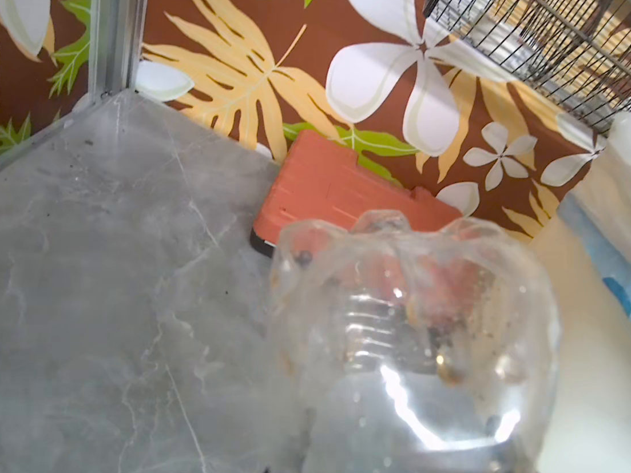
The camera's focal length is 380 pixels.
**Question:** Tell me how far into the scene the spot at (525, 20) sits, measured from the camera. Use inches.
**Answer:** 15.0 in.

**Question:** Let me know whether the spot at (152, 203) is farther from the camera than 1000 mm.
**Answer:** No.

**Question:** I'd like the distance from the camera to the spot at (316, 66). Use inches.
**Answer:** Close to 19.2 in.

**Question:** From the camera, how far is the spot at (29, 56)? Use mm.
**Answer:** Close to 431 mm.

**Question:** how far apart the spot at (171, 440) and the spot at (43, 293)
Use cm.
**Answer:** Estimated: 14.5 cm.

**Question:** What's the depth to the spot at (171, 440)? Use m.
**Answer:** I'd estimate 0.311 m.

